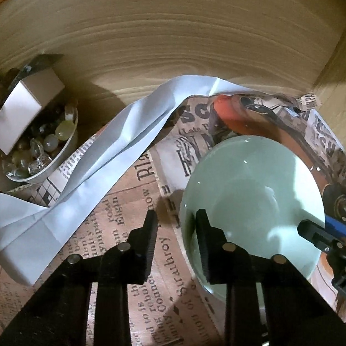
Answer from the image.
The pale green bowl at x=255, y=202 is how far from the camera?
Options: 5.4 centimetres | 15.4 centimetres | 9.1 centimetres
15.4 centimetres
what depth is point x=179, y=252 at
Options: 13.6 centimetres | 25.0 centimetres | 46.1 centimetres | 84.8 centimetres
13.6 centimetres
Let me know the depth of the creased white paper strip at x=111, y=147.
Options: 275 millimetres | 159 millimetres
159 millimetres
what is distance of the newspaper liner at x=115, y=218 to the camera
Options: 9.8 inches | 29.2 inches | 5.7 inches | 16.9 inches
5.7 inches
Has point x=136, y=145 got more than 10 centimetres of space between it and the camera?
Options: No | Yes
Yes
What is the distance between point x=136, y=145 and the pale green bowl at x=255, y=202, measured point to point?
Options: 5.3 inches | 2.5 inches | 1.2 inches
5.3 inches
